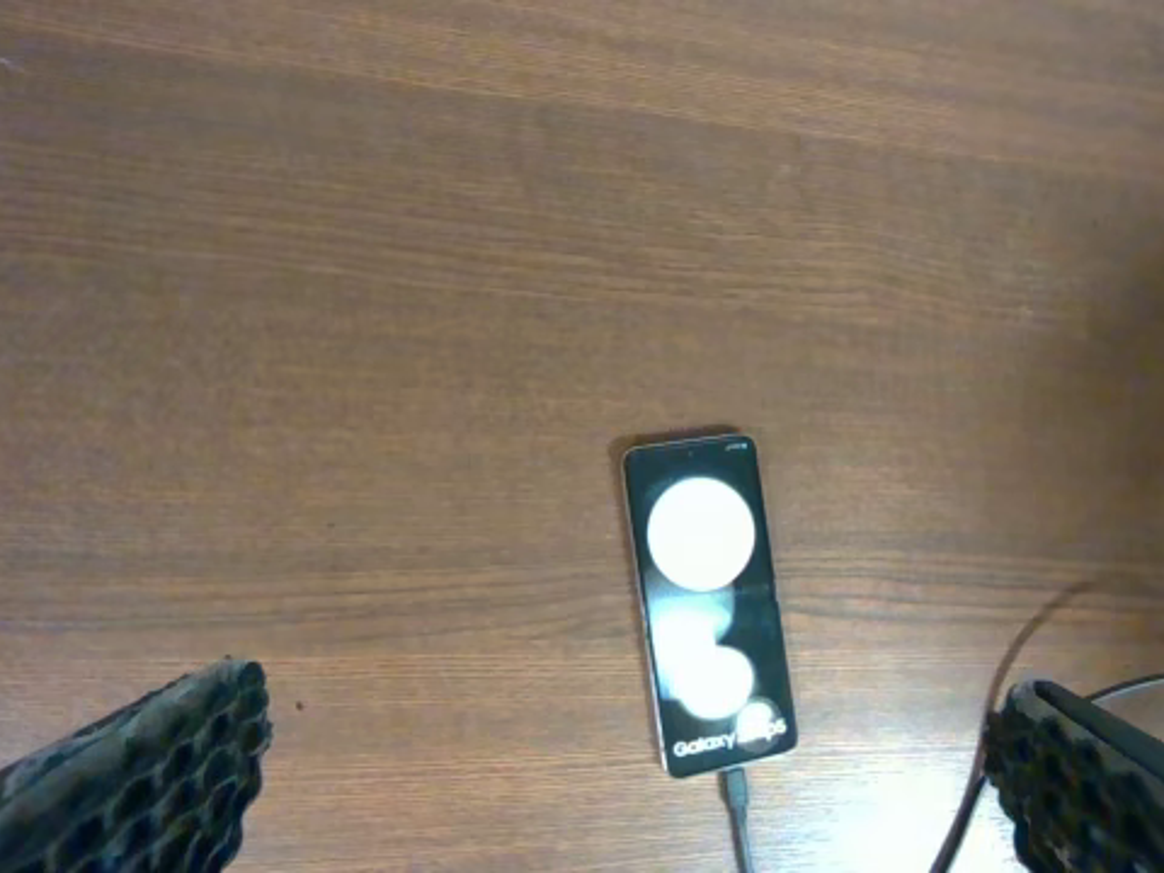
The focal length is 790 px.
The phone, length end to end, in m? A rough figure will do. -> 0.17 metres
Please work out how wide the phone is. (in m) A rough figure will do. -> 0.07 metres
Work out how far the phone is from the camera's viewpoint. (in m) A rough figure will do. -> 0.40 metres
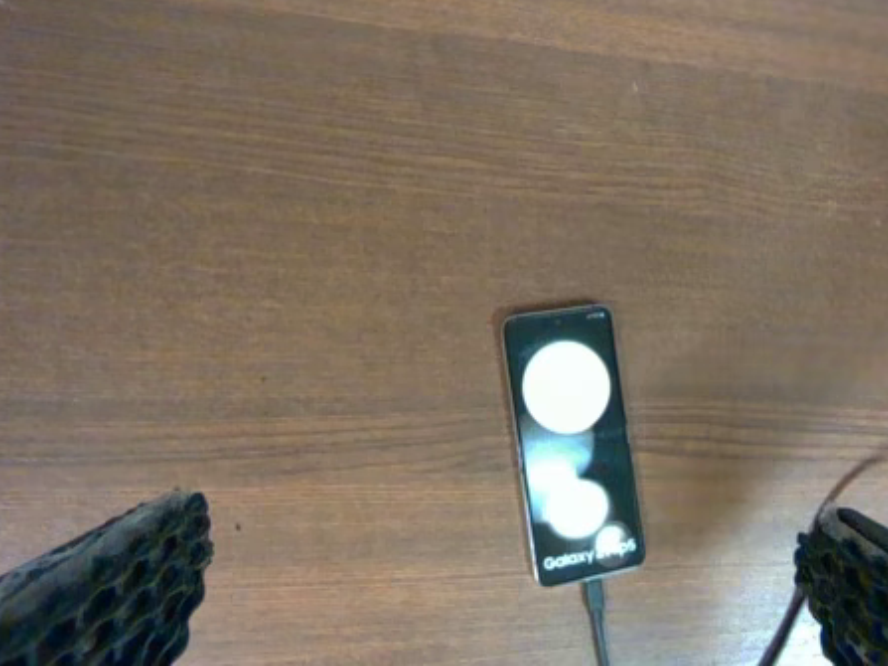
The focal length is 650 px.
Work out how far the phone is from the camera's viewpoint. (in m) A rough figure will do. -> 0.40 metres
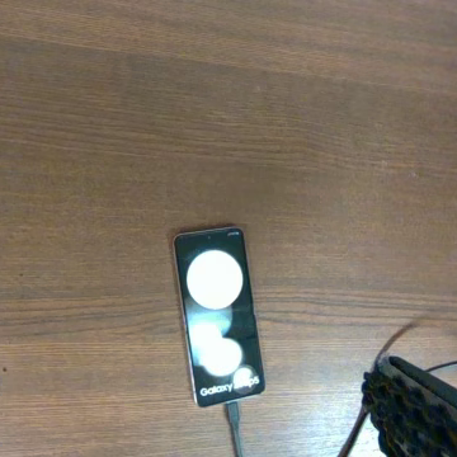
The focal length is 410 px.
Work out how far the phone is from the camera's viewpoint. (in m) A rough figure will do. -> 0.40 metres
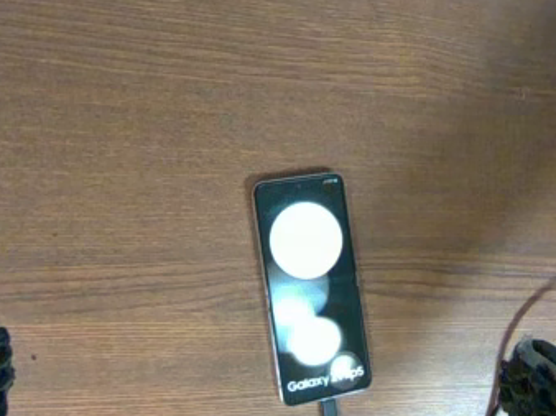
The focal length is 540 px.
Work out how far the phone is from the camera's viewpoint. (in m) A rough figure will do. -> 0.40 metres
